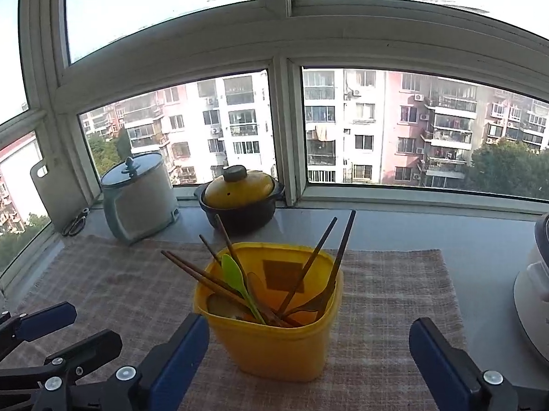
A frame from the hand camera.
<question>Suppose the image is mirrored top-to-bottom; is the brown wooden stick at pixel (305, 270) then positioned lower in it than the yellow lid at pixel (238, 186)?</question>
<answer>No.</answer>
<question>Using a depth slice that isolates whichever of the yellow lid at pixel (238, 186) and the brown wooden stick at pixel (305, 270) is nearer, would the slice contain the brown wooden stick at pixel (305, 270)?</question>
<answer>Yes.</answer>
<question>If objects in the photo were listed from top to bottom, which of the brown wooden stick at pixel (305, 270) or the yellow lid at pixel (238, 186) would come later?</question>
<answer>The brown wooden stick.</answer>
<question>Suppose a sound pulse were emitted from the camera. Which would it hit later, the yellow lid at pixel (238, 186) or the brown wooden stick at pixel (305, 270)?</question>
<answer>The yellow lid.</answer>
